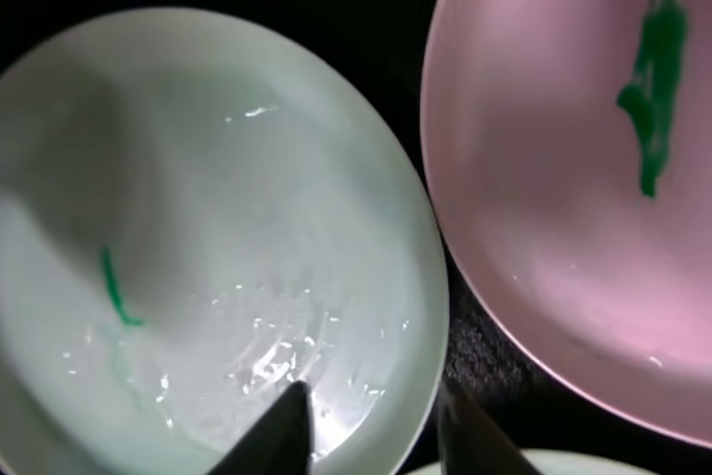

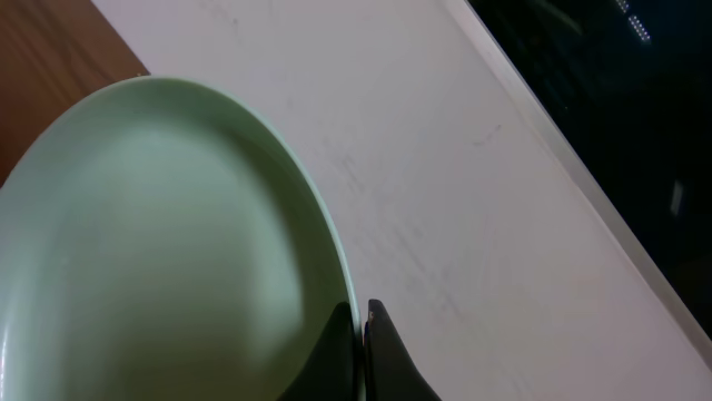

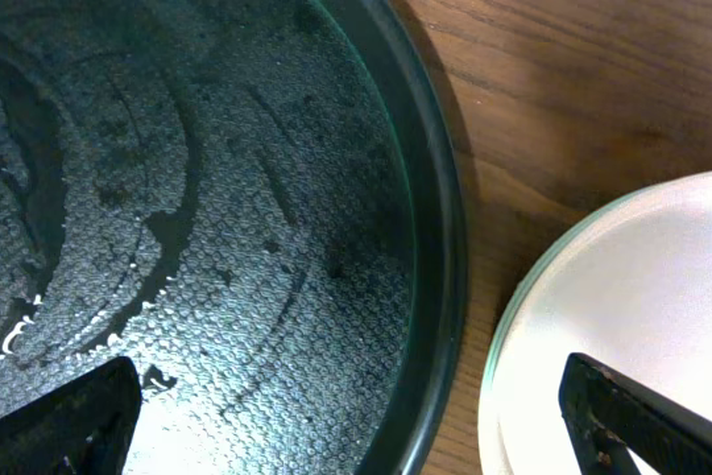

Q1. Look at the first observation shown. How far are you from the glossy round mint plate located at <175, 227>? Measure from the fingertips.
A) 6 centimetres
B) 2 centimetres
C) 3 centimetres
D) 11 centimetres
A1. D)

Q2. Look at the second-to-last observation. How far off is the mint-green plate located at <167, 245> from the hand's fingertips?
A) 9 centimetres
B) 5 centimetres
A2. A)

